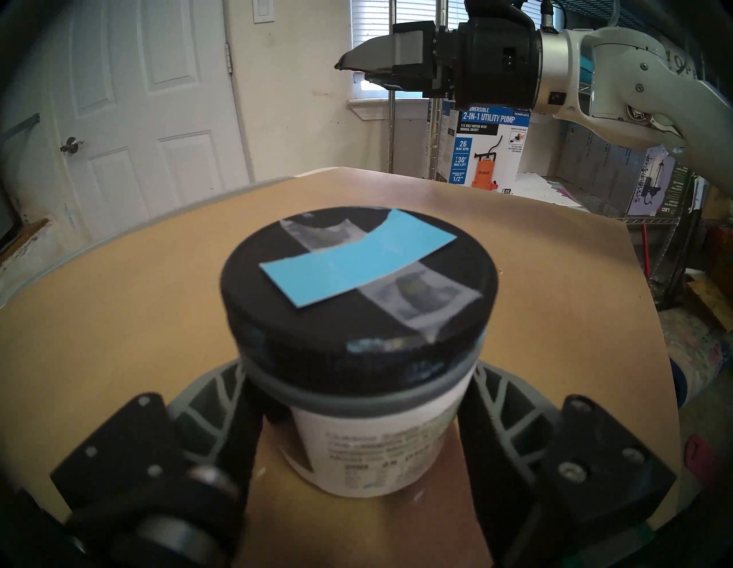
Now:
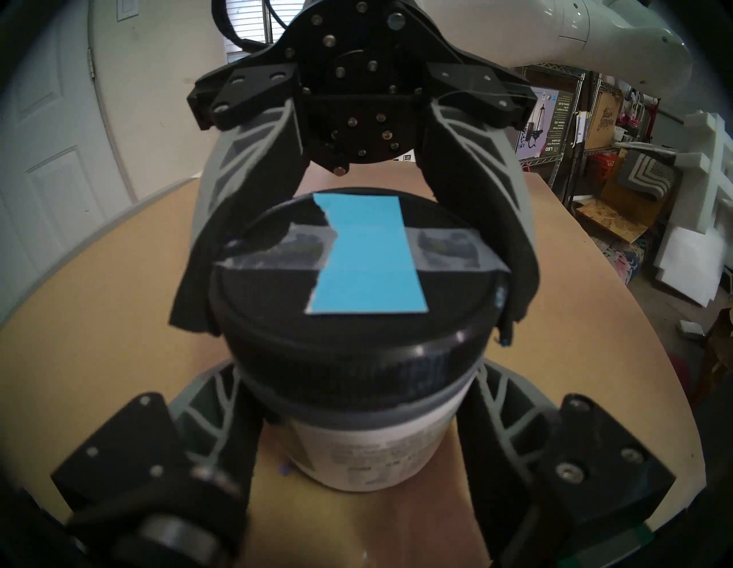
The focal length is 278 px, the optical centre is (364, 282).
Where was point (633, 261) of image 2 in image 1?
[726, 353]
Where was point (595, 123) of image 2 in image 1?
[713, 192]
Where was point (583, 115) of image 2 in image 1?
[701, 180]
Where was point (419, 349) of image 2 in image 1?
moved
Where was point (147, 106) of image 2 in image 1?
[277, 109]
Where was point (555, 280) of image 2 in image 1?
[584, 325]
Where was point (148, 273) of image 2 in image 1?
[225, 236]
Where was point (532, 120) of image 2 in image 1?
[649, 175]
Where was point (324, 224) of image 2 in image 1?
moved
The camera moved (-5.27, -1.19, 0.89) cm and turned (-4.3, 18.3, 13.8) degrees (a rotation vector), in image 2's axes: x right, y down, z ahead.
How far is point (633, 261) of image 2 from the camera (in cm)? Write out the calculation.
In image 1: (726, 353)
Lens distortion: too large to triangulate
Depth by eye ≈ 127.5 cm
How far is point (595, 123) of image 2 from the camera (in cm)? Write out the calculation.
In image 1: (713, 192)
Lens distortion: too large to triangulate
Depth by eye ≈ 125.8 cm
